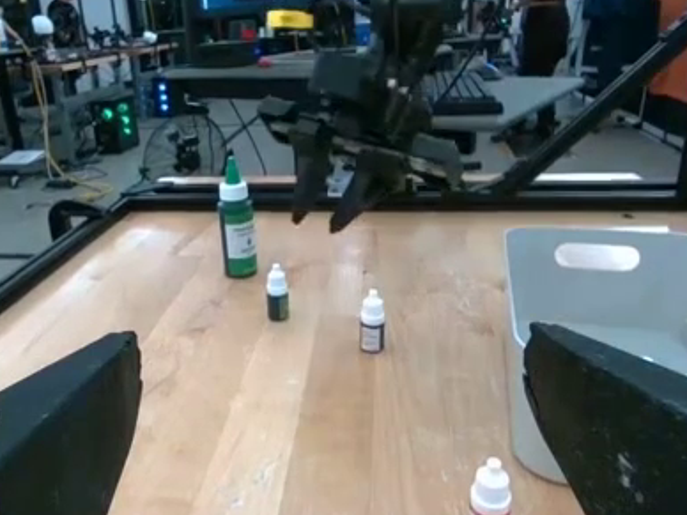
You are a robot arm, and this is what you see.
foreground pick, pixel (77, 98) vs the taller green bottle at pixel (236, 236) = taller green bottle at pixel (236, 236)
farther from viewpoint pixel (261, 262) vs pixel (9, 48) = pixel (9, 48)
farther object (pixel (346, 482) | pixel (248, 43)) = pixel (248, 43)
